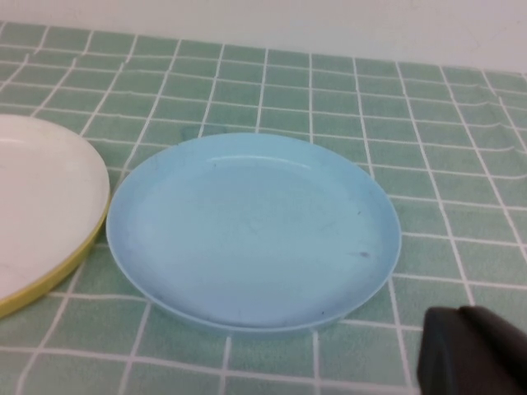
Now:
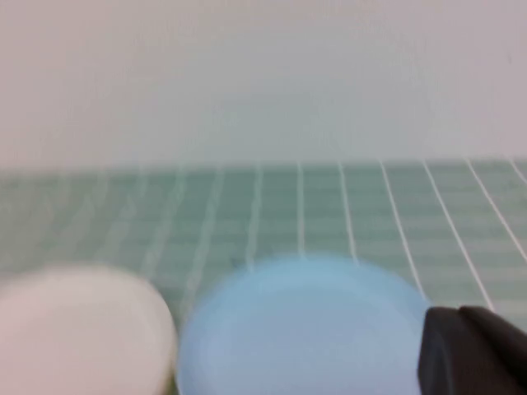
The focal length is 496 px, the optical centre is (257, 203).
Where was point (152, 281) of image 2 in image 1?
[92, 143]
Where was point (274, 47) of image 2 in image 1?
out of view
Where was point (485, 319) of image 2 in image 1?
on the gripper
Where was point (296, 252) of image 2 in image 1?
[251, 133]
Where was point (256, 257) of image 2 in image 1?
[208, 133]
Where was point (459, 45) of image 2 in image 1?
out of view
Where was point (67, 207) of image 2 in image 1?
[3, 58]
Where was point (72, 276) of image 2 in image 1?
[2, 128]
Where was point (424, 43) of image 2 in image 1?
out of view
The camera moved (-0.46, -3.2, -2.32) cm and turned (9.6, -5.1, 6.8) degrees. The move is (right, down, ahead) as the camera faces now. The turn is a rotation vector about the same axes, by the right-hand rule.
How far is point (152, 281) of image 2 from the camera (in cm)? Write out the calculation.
Match in image 1: (92, 143)
Lens distortion: small
Corrected for the turn = (92, 143) rotated by (-9.6, 5.1, -6.8) degrees = (139, 244)
Disparity in y = 244 - 281 = -37 px
Pixels from centre = 244 - 203 = 41 px
Depth = (focal length × move down - pixels from centre × move ahead) / disparity = (496 × (-3.2) - 41 × (-2.32)) / (-37) = (-1587.2 - (-95.12)) / (-37) = -1492.08 / (-37) = 40.3 cm
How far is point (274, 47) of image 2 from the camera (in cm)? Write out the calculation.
Match in image 1: out of view, so can't triangulate
Estimated depth ≈ 47.2 cm
